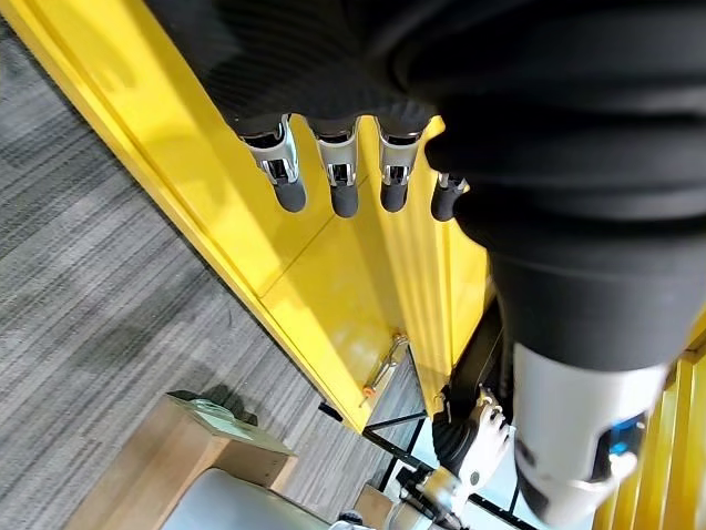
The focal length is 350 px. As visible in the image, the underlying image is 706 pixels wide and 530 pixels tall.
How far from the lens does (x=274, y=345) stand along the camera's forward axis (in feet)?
3.798

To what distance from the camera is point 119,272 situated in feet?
2.337

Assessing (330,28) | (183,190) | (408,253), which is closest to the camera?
(330,28)

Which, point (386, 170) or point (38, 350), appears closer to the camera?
point (386, 170)

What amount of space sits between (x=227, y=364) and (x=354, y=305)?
404mm

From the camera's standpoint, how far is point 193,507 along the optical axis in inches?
26.99

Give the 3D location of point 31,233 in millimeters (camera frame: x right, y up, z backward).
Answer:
(-528, 51, -590)

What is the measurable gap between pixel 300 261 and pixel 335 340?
321mm

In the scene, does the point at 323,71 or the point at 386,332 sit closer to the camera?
the point at 323,71

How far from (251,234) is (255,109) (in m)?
0.587

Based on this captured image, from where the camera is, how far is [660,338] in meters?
0.054

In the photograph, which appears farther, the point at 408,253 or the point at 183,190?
the point at 183,190

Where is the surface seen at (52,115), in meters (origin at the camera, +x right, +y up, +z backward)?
(-0.481, 0.238, -0.583)

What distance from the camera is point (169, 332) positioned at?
828 mm

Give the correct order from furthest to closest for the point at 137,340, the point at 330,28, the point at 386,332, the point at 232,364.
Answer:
the point at 386,332, the point at 232,364, the point at 137,340, the point at 330,28

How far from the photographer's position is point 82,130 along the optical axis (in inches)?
24.35

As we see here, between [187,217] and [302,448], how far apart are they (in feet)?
4.062

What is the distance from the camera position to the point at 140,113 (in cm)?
46.7

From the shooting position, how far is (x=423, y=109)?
0.099 meters

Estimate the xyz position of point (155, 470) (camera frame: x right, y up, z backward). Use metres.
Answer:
(-0.424, -0.444, -0.737)

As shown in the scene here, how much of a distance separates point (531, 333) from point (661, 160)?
0.110 feet

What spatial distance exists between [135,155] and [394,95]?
498 millimetres

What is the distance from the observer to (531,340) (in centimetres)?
6.5
